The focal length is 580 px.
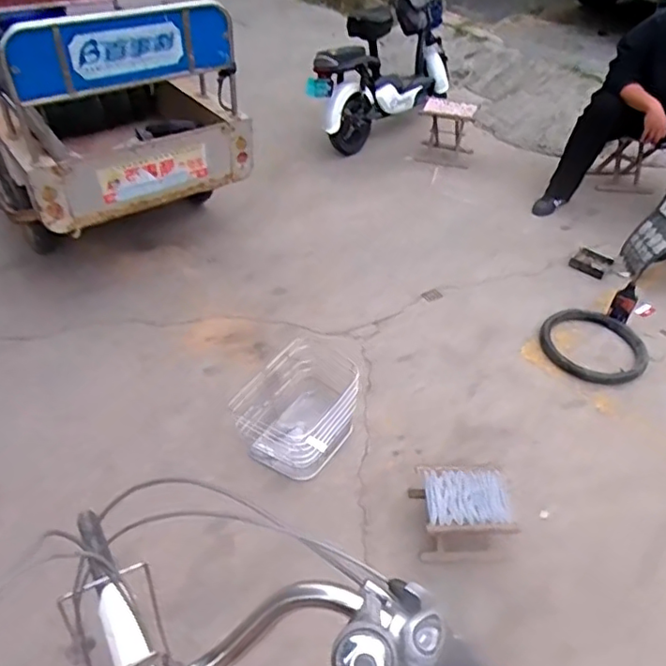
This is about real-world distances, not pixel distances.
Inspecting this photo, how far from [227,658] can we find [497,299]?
2.027 m

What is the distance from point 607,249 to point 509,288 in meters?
0.568

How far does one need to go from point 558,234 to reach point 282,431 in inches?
65.50

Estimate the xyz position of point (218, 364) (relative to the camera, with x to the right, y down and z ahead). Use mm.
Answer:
(-398, 109, 2020)

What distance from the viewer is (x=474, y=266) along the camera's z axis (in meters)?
2.481

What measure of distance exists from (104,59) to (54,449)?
123.7cm

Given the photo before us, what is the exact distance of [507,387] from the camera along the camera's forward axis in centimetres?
200.3

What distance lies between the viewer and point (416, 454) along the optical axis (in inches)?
69.97

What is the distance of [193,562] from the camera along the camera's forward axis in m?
1.482

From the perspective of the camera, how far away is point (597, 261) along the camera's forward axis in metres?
2.535

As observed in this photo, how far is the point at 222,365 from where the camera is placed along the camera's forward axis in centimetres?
200.3

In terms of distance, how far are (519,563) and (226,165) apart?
170.8 centimetres

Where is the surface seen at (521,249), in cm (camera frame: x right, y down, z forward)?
(84.2, -37.1, 261.0)

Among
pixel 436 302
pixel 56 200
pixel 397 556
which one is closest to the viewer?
pixel 397 556

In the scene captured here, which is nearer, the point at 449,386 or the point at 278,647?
the point at 278,647

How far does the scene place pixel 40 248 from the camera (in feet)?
8.008

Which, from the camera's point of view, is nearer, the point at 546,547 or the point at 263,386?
the point at 546,547

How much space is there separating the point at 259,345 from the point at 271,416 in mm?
369

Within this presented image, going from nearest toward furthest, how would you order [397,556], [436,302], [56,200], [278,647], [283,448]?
[278,647]
[397,556]
[283,448]
[56,200]
[436,302]

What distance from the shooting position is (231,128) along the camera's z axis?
7.141 ft

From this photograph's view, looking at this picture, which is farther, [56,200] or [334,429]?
[56,200]

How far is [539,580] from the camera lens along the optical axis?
149.9 cm

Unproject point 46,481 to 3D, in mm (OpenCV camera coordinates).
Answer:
(-791, 410, 1610)
